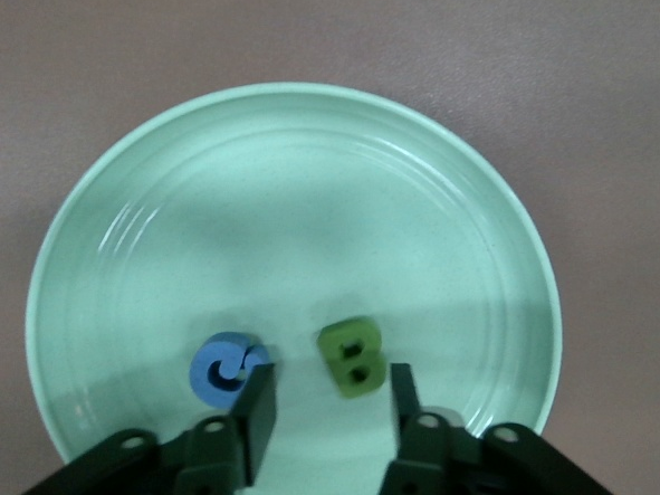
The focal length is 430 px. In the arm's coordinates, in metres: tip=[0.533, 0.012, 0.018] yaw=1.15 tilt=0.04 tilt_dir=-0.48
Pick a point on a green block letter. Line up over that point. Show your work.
Green block letter: pixel (353, 358)
Where the gripper would land: (333, 371)
Error right in the picture ≈ 0.008 m
Error up in the picture ≈ 0.006 m
Picture right, in the arm's axes = (cos(yaw), sin(yaw)) = (cos(1.15), sin(1.15)) = (0.408, 0.913)
Picture up, in the arm's axes = (-sin(yaw), cos(yaw)) = (-0.913, 0.408)
Move = error right × picture right + error up × picture up = 0.008 × (0.408, 0.913) + 0.006 × (-0.913, 0.408) = (-0.002, 0.010) m
Target = tip + move = (0.533, 0.012) + (-0.002, 0.010) = (0.531, 0.022) m
Distance to move = √((-0.002)² + 0.010²) = 0.010 m
Lined up before the move (within 0.02 m)? 0.010 < 0.02, so yes
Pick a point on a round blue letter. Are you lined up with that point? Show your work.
Round blue letter: pixel (227, 369)
Where the gripper would land: (333, 371)
Error right in the picture ≈ -0.044 m
Error up in the picture ≈ 0.000 m
Picture right, in the arm's axes = (cos(yaw), sin(yaw)) = (cos(1.15), sin(1.15)) = (0.408, 0.913)
Picture up, in the arm's axes = (-sin(yaw), cos(yaw)) = (-0.913, 0.408)
Move = error right × picture right + error up × picture up = -0.044 × (0.408, 0.913) + 0.000 × (-0.913, 0.408) = (-0.018, -0.040) m
Target = tip + move = (0.533, 0.012) + (-0.018, -0.040) = (0.515, -0.028) m
Distance to move = √((-0.018)² + (-0.040)²) = 0.044 m
Lined up (within 0.02 m)? 0.044 ≥ 0.02, so no
